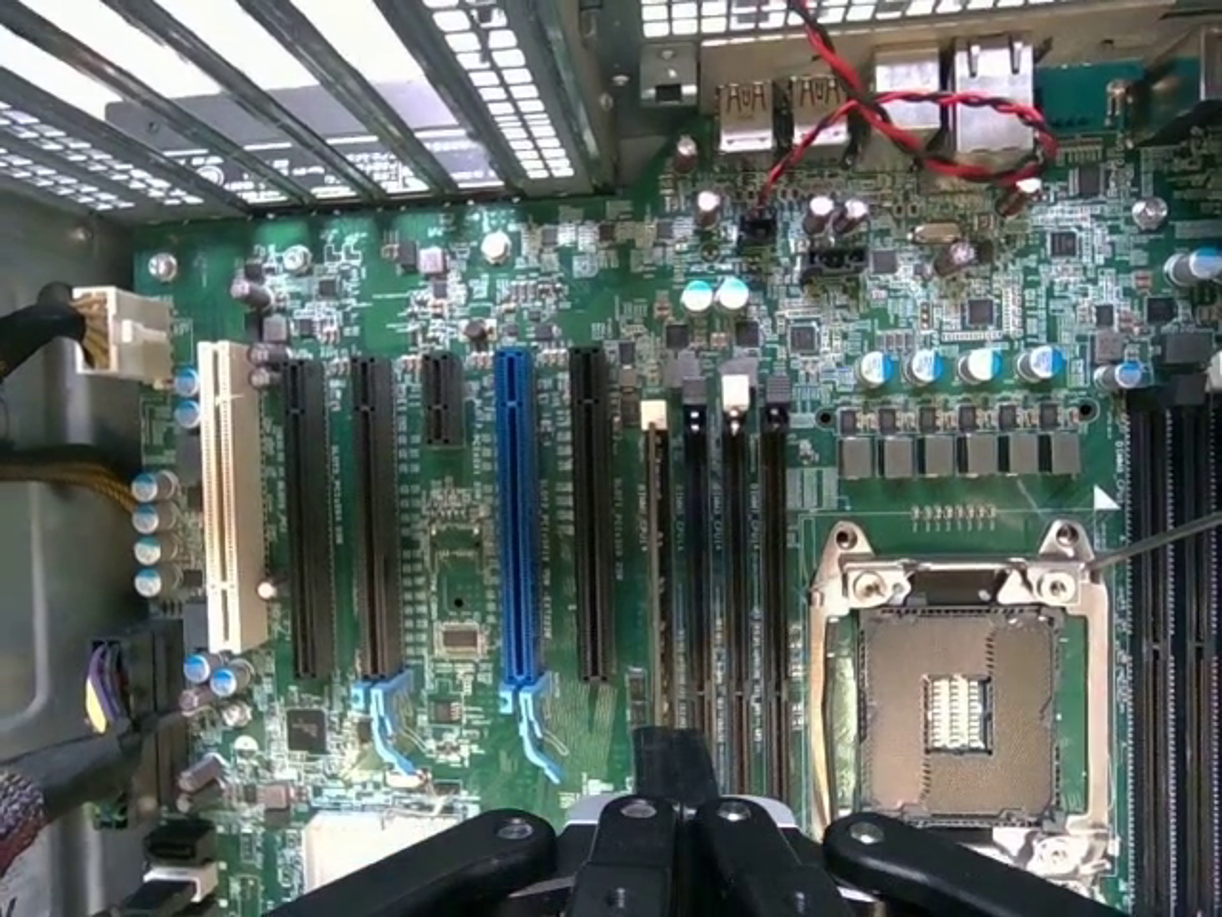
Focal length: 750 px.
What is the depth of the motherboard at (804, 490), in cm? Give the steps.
True size: about 27.1 cm
Endpoints: (169, 498), (1158, 487)
Size in pixels = sqrt((1158 - 169)^2 + (498 - 487)^2) = 989 px
Depth = focal length * true size / size in pixels = 750 * 27.1 / 989 = 20.6 cm
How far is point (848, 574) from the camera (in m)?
0.197
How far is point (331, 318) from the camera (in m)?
0.216
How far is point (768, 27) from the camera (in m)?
0.164
